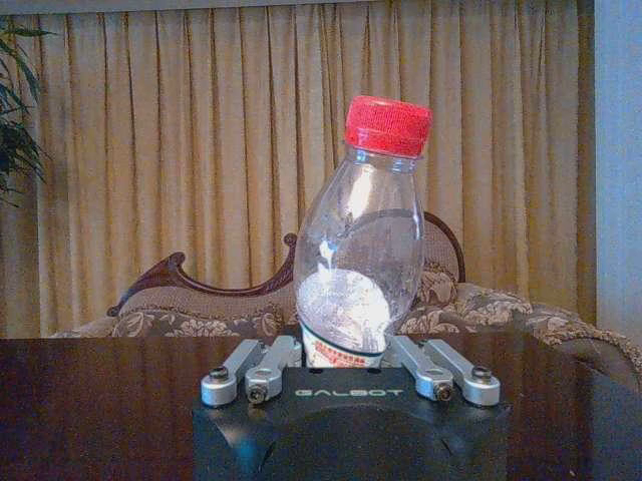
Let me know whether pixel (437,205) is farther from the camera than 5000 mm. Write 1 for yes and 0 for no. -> 0
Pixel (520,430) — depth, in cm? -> 37.0 cm
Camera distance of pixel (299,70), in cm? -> 237.0 cm
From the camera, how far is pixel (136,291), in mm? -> 1875 mm
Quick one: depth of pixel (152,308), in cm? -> 170.1 cm
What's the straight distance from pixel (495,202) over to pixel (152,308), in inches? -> 79.2 in
